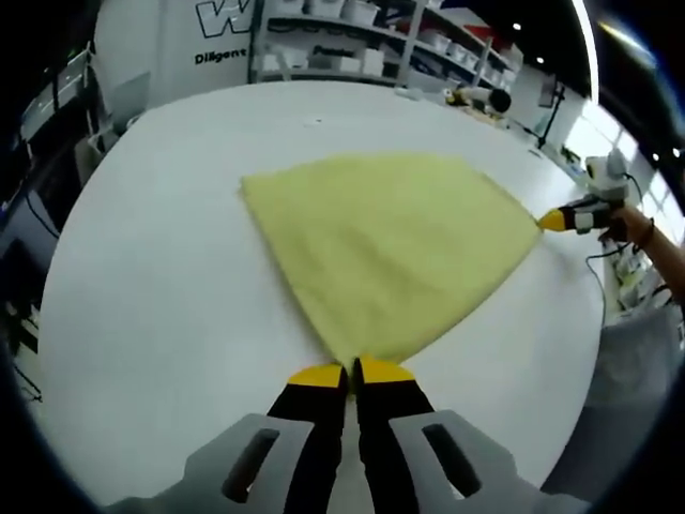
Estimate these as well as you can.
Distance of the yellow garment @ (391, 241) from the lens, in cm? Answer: 17.7 cm
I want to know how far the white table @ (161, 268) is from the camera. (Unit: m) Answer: 0.139 m
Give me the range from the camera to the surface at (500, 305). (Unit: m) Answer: 0.169 m
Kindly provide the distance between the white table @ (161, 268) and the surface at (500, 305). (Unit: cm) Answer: 29.4 cm
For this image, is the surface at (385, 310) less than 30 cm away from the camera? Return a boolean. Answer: true
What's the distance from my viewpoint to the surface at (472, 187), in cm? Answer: 28.3 cm
